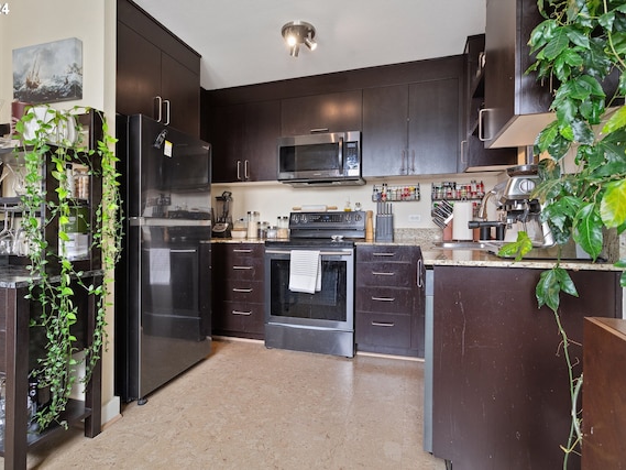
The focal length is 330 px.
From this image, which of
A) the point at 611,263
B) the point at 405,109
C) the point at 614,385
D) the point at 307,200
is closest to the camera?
the point at 614,385

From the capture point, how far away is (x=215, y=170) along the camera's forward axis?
3289mm

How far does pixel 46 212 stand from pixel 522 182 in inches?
78.5

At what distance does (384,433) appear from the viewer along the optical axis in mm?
1658

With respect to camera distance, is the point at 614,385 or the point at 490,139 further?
the point at 490,139

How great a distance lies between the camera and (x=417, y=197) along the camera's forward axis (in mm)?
3055

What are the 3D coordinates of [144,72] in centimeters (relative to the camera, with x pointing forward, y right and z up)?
(212, -107, 104)

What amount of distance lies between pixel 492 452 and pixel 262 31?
2.67 meters

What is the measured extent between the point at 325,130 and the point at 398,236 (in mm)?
1175

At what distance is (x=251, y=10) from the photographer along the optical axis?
207cm

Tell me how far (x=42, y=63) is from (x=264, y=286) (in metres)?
2.02

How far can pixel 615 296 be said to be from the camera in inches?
46.2

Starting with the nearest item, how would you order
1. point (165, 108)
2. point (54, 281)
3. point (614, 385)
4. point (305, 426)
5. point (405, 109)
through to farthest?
point (614, 385) < point (54, 281) < point (305, 426) < point (165, 108) < point (405, 109)

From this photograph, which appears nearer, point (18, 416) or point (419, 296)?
point (18, 416)

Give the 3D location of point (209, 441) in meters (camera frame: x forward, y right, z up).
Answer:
(1.58, -0.49, -0.98)

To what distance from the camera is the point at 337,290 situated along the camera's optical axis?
2.69m

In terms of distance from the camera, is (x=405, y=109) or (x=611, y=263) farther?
(x=405, y=109)

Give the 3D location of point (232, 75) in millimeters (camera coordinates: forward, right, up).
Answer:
(2987, -719, 1430)

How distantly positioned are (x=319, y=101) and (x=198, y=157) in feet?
4.15

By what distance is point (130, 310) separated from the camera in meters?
1.88

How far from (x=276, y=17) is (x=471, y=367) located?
2.26 m

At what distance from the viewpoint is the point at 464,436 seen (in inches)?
51.2

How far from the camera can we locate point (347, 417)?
1.79 meters
